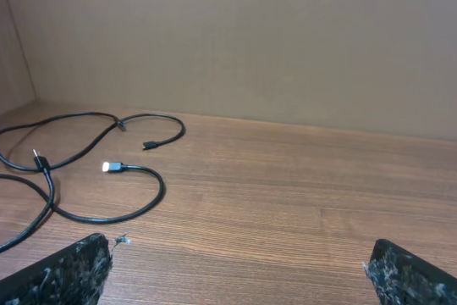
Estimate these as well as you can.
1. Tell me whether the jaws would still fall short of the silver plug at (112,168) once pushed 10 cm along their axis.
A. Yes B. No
A. Yes
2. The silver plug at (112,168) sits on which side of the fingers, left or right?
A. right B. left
B. left
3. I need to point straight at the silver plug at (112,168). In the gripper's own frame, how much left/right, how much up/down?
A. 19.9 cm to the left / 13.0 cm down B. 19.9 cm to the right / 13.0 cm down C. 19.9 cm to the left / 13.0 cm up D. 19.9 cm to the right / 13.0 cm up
A. 19.9 cm to the left / 13.0 cm down
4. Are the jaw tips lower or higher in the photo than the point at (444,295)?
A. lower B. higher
B. higher
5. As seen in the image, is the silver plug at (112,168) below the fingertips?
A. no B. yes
A. no
